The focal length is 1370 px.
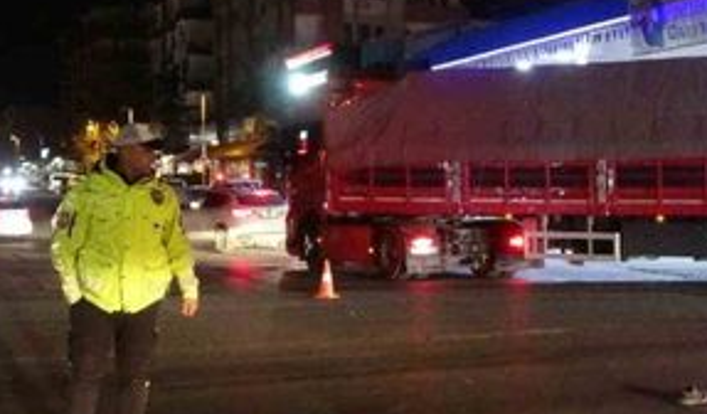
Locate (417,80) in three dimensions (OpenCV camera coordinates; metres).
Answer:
(1.02, -2.03, 22.00)

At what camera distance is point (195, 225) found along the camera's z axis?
1402 inches

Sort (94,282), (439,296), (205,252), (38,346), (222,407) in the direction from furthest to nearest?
(205,252) > (439,296) > (38,346) > (222,407) > (94,282)

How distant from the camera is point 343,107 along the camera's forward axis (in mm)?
22549

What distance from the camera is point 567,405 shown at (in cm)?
925

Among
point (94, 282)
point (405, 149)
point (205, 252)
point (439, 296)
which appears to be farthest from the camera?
point (205, 252)

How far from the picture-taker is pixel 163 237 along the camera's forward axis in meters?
7.33

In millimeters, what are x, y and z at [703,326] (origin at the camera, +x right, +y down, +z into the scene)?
(3590, 1231, 13816)

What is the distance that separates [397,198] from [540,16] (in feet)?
52.1

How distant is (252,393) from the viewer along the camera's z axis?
10.1 meters

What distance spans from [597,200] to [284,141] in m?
6.97

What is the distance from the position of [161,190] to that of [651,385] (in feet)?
14.4

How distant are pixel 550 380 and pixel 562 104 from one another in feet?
35.3

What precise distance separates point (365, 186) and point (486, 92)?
2502 mm

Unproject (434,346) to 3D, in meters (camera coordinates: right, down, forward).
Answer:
(0.74, 1.28, 12.56)

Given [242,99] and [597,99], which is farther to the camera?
[242,99]

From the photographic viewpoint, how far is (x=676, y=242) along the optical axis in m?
19.6

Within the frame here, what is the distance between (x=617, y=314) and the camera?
49.8 ft

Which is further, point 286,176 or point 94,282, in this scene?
point 286,176

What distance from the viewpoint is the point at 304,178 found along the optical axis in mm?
23481

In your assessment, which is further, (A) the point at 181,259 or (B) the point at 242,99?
(B) the point at 242,99

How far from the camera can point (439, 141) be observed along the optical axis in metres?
21.4

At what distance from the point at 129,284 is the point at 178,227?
0.47 meters
